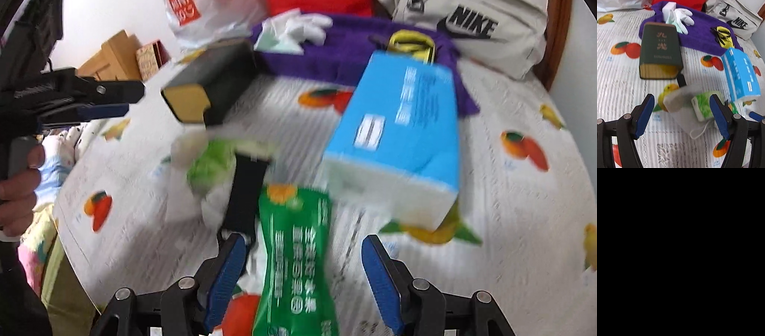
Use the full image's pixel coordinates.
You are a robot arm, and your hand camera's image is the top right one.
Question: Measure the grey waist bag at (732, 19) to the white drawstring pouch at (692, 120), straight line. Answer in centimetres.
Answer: 46.2 centimetres

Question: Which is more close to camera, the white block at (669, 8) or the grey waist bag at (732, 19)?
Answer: the white block

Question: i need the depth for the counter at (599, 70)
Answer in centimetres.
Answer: 18.0 centimetres

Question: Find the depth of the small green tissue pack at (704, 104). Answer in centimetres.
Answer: 19.5 centimetres

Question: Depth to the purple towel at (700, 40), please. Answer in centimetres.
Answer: 28.7 centimetres

